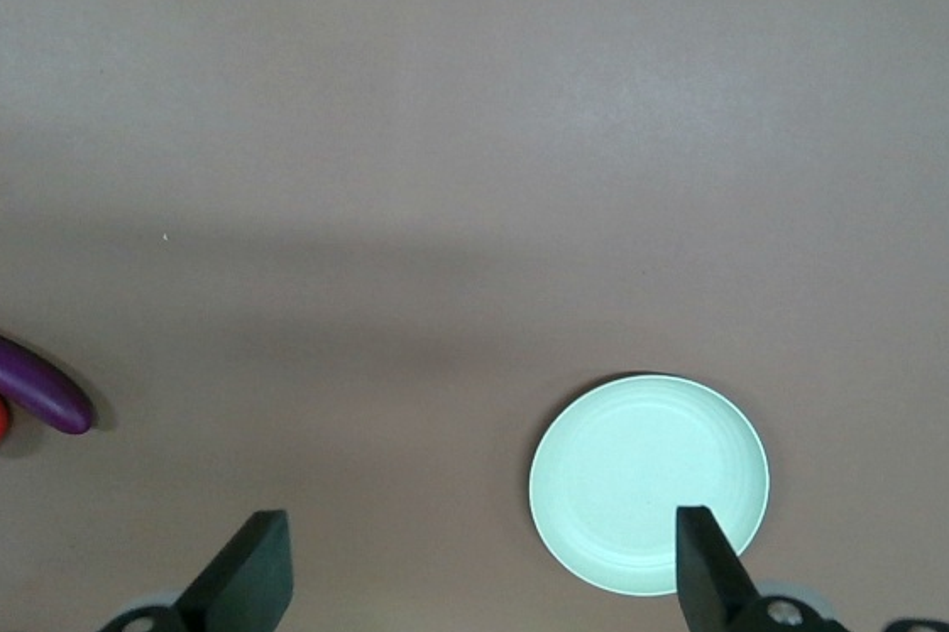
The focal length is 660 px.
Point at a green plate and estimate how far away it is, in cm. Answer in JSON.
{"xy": [650, 484], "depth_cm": 63.2}
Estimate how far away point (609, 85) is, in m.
0.570
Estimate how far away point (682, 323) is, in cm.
60.9
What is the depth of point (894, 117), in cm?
57.1
